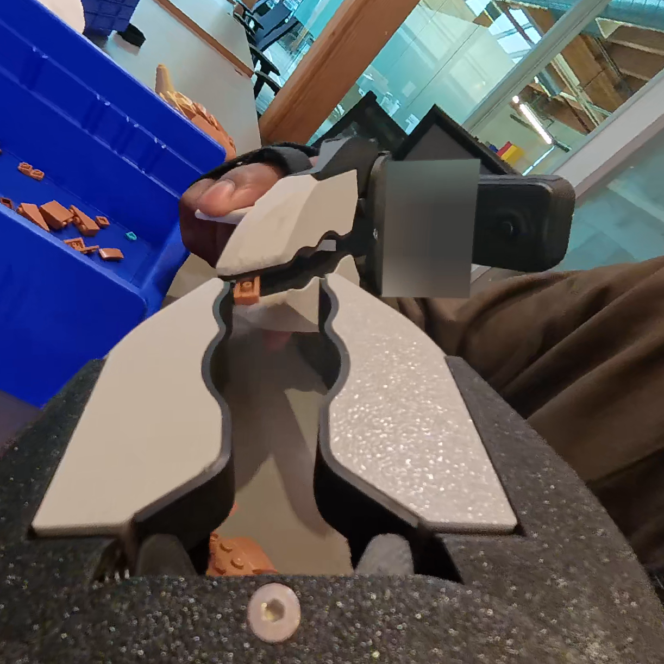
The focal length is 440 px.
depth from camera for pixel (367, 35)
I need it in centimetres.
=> approximately 153.2 cm
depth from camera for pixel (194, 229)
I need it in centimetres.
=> approximately 23.2 cm
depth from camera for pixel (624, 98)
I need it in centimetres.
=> approximately 405.8 cm
